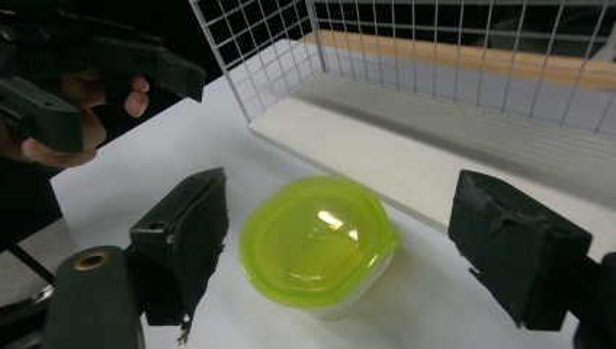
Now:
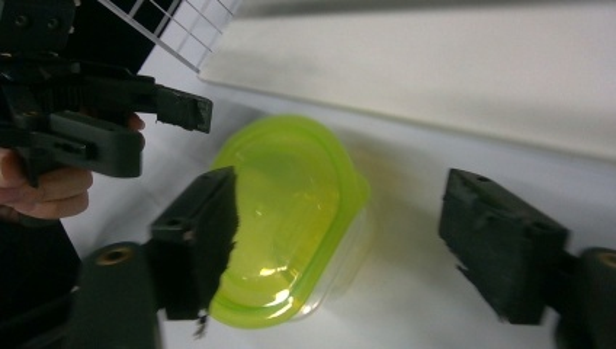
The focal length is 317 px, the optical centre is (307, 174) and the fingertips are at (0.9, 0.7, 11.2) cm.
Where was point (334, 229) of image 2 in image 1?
[364, 265]
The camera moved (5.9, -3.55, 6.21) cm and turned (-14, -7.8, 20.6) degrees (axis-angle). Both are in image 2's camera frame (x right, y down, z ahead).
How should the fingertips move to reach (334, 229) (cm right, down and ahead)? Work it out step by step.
In image 1: (364, 265)
Lens distortion: small
Without the rotation = (364, 265) rotated by (14, 7.8, -20.6) degrees = (422, 155)
Parallax in x = 422 − 334 = 88 px
Pixels from centre = 422 − 307 = 115 px
Depth = (focal length × move right − pixels from centre × move ahead) / parallax = (317 × 5.9 − 115 × 6.21) / 88 = (1870.3 − 714.15) / 88 = 1156.15 / 88 = 13.1 cm
Right of the camera = (x − centre x) × depth / focal length = (334 − 307) × 13.1 / 317 = 1.1 cm
Down from the camera = (y − centre y) × depth / focal length = (229 − 174) × 13.1 / 317 = 2.3 cm
From the fingertips = (right, down, depth) − fingertips = (1.1, 2.3, 13.1) − (0.9, 0.7, 11.2) = (0.2, 1.6, 1.9) cm
Is that point where the fingertips would close? no
